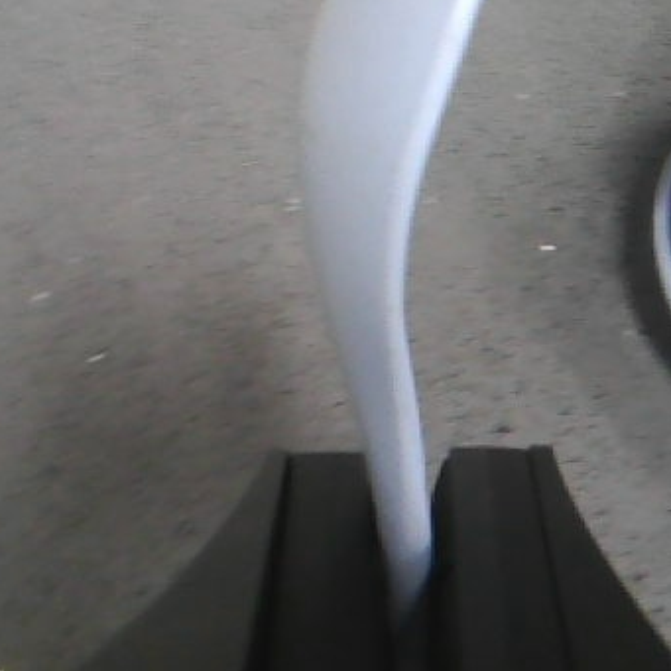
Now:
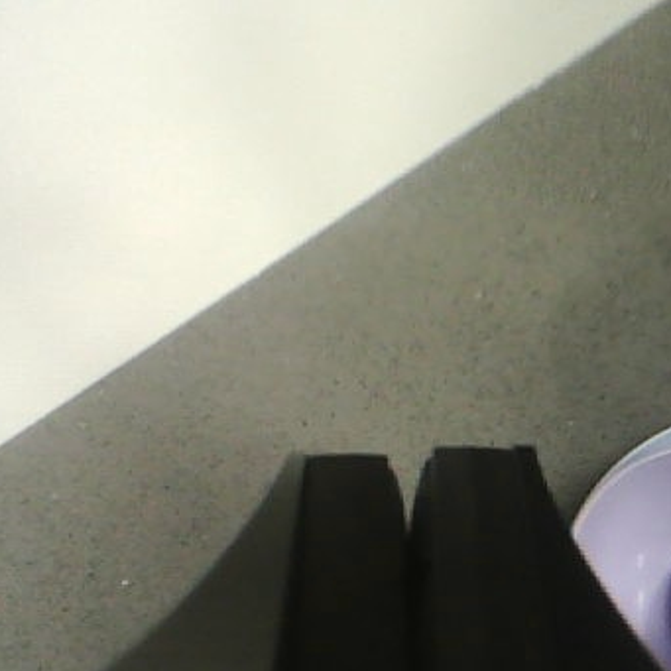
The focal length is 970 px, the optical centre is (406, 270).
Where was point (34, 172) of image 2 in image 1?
out of view
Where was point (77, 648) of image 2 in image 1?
[103, 83]
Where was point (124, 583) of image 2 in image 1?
[168, 43]
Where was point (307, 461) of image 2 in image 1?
on the gripper
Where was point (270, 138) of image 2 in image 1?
out of view
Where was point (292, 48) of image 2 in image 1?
out of view
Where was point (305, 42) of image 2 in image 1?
out of view
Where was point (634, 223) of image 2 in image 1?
out of view
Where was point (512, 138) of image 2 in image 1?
out of view
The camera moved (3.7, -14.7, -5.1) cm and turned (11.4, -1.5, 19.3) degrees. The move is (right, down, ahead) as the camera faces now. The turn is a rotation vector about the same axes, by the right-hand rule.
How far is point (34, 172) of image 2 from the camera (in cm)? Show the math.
Match in image 1: out of view, so can't triangulate
Depth by eye ≈ 56.1 cm
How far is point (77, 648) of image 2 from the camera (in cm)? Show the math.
Match in image 1: (103, 83)
Lens distortion: small
Corrected for the turn = (103, 83) rotated by (-11.4, 1.5, -19.3) degrees = (121, 379)
Disparity in y = 379 − 648 = -269 px
Pixels from centre = 379 − 270 = 109 px
Depth = (focal length × move down − pixels from centre × move ahead) ÷ disparity = (970 × (-14.7) − 109 × (-5.1)) ÷ (-269) = (-14259 − (-555.9)) ÷ (-269) = -13703.1 ÷ (-269) = 50.9 cm
